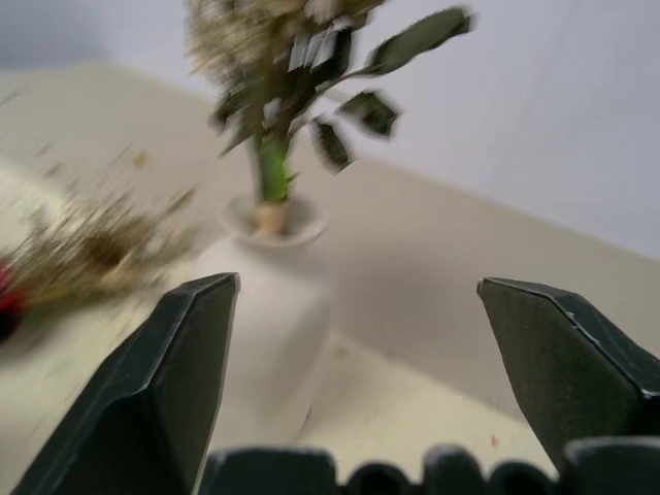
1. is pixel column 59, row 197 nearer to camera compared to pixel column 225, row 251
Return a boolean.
False
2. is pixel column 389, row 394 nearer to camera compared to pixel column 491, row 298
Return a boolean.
False
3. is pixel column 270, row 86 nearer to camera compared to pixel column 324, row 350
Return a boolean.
True
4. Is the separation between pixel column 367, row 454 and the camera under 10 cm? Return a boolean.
False
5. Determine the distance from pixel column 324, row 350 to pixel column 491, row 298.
13.8 cm
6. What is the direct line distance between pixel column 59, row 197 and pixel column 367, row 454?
36.2 cm
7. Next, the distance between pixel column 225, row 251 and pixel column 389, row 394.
16.6 cm
